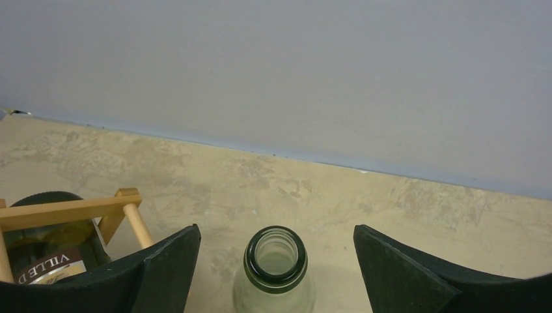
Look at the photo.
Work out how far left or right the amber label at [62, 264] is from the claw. left: 18.4 cm
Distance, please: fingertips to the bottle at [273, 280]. 2.6 cm
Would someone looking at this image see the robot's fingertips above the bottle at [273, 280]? yes
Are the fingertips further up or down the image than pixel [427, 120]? down
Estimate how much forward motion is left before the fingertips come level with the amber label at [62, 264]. 3.5 cm
